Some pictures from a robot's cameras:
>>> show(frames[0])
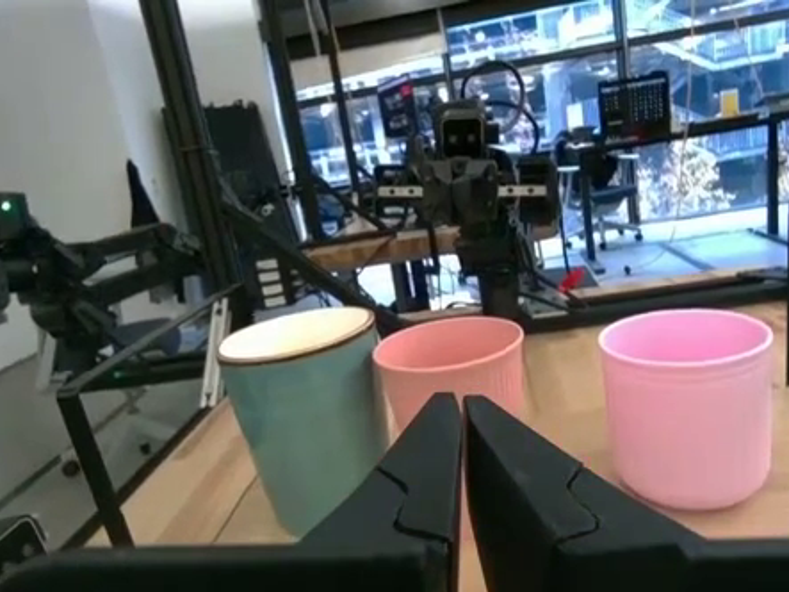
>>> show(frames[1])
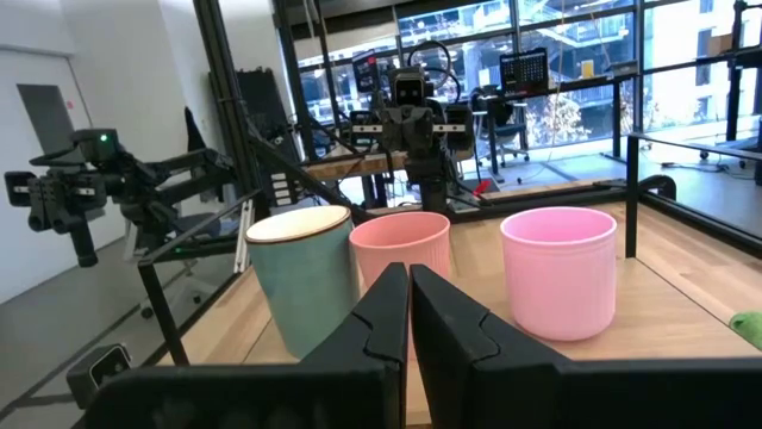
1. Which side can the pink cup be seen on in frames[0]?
right
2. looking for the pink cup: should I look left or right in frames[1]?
right
